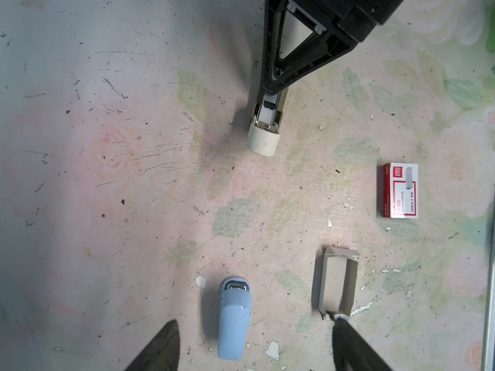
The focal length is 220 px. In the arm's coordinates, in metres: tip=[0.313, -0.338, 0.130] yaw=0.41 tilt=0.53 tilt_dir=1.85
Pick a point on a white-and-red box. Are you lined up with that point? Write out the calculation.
White-and-red box: pixel (401, 173)
Going straight down, the gripper lands at: (243, 264)
Offset right in the picture ≈ 0.157 m
Offset up in the picture ≈ 0.082 m
Picture right, in the arm's axes = (cos(yaw), sin(yaw)) = (cos(0.41), sin(0.41)) = (0.917, 0.399)
Picture up, in the arm's axes = (-sin(yaw), cos(yaw)) = (-0.399, 0.917)
Move = offset right × picture right + offset up × picture up = 0.157 × (0.917, 0.399) + 0.082 × (-0.399, 0.917) = (0.111, 0.138) m
New position = tip + move = (0.313, -0.338) + (0.111, 0.138) = (0.424, -0.200) m
Length of the move = √(0.111² + 0.138²) = 0.177 m
Lined up (within 0.02 m)? 0.177 ≥ 0.02, so no
